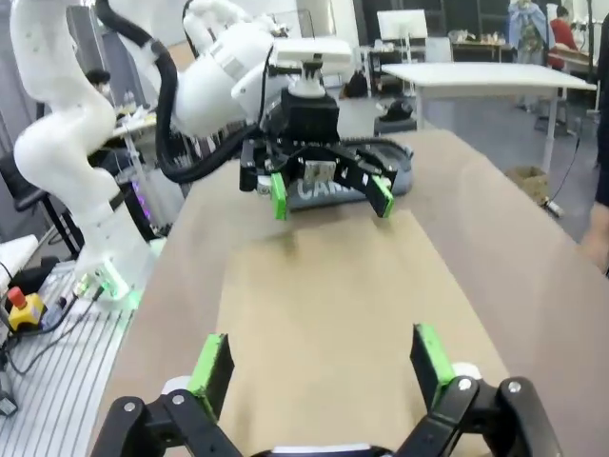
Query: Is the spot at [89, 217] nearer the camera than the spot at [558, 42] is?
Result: Yes.
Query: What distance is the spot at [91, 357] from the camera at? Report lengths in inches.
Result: The image puts the spot at [91, 357] at a depth of 20.3 inches.
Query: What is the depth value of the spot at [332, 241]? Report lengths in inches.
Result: In this image, the depth of the spot at [332, 241] is roughly 12.5 inches.
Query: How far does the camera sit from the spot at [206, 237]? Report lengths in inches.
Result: The estimated depth of the spot at [206, 237] from the camera is 20.6 inches.
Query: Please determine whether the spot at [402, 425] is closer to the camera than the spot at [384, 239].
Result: Yes.
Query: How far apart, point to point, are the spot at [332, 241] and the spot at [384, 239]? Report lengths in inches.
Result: Taking depth into account, the spot at [332, 241] and the spot at [384, 239] are 1.9 inches apart.
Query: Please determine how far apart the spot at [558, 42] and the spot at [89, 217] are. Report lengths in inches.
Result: The vector from the spot at [558, 42] to the spot at [89, 217] has a length of 165.3 inches.
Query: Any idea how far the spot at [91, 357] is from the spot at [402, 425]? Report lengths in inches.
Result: distance from the spot at [91, 357] to the spot at [402, 425] is roughly 22.9 inches
